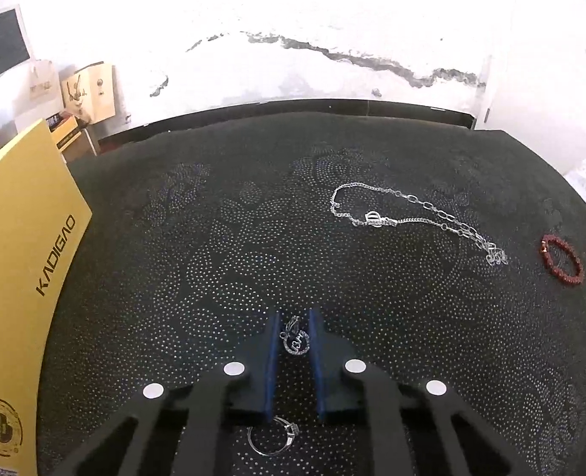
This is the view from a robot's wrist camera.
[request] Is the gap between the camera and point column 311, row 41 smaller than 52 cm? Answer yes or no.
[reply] no
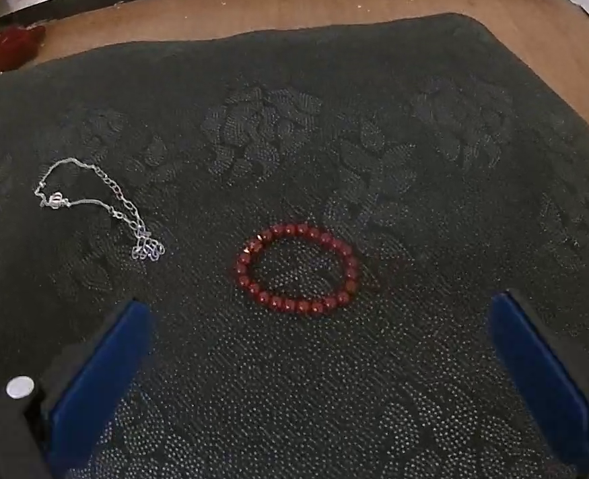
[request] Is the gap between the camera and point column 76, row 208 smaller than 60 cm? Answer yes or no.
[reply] yes
